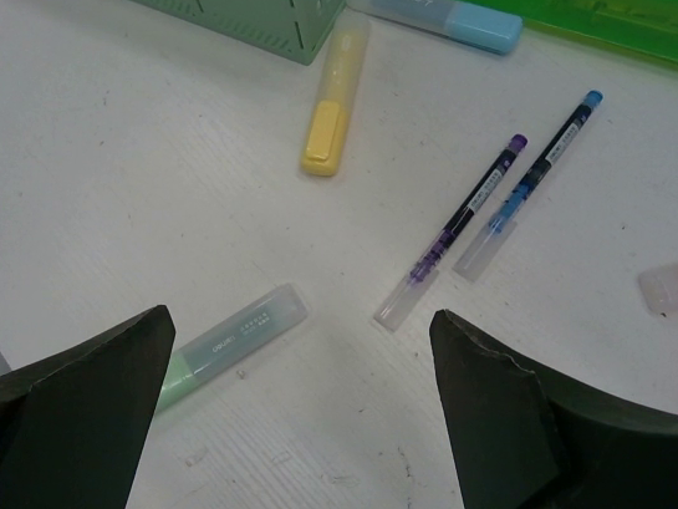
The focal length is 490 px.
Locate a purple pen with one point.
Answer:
(452,229)

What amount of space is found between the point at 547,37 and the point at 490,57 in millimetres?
39

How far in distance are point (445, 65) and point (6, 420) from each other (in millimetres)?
320

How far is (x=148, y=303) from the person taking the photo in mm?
297

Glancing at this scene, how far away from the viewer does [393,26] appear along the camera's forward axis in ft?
1.11

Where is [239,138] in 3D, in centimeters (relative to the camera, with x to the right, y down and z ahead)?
(-6.7, -7.7, 32.5)

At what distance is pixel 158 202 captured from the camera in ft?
1.04

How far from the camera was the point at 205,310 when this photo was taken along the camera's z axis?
0.29 m

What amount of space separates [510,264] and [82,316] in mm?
262

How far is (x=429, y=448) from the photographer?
0.848ft

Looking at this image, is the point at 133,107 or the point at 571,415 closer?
the point at 571,415

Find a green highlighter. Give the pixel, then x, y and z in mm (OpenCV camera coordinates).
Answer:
(228,341), at (-64, 51, 280)

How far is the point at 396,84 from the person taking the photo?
0.33m

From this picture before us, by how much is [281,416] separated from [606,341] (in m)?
0.18

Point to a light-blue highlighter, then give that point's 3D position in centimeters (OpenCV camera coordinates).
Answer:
[445, 14], at (6.9, -15.5, 32.0)

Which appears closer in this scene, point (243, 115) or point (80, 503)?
point (80, 503)

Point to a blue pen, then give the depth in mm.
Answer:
(529,179), 290 mm

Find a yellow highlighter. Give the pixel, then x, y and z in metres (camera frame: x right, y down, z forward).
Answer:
(331, 117), at (-0.005, -0.085, 0.305)

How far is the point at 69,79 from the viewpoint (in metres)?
0.35

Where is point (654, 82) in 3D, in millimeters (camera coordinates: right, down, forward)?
(195, -106, 308)

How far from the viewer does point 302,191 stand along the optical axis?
30.9cm

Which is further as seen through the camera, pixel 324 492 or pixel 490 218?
pixel 490 218
